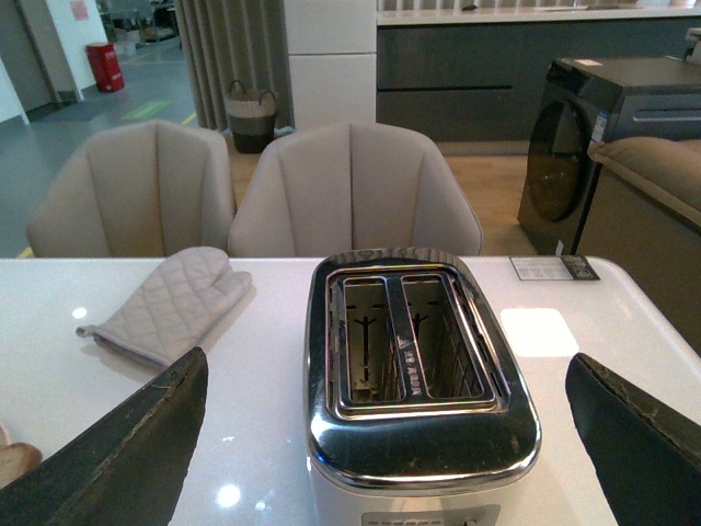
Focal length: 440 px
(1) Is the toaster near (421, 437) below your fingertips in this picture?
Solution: yes
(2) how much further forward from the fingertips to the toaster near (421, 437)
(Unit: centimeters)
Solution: 9.9
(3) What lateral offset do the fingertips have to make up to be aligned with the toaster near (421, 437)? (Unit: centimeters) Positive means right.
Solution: 3.4
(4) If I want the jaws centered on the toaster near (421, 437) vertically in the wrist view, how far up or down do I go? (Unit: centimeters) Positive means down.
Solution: 14.9
